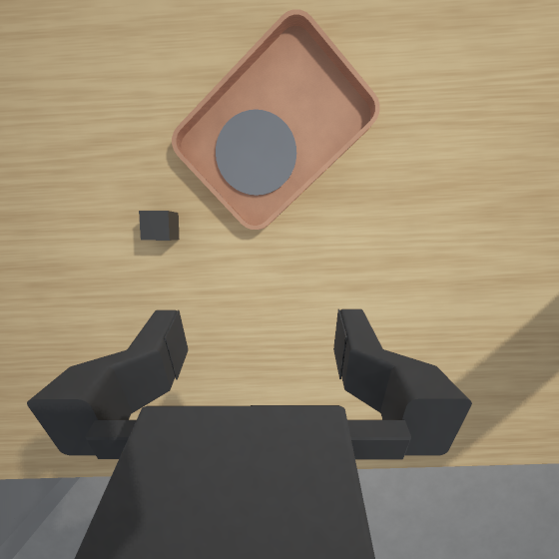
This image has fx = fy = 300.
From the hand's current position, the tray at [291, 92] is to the right.
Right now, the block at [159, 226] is 23 cm from the gripper tips.
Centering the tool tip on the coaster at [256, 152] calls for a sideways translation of 2 cm to the left.
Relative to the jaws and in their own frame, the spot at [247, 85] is 3 cm to the left, 9 cm up and 27 cm forward.
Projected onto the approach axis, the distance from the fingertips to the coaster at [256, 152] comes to 24 cm.
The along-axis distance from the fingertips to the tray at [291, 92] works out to 27 cm.
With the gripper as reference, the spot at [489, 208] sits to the right.
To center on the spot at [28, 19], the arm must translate left.
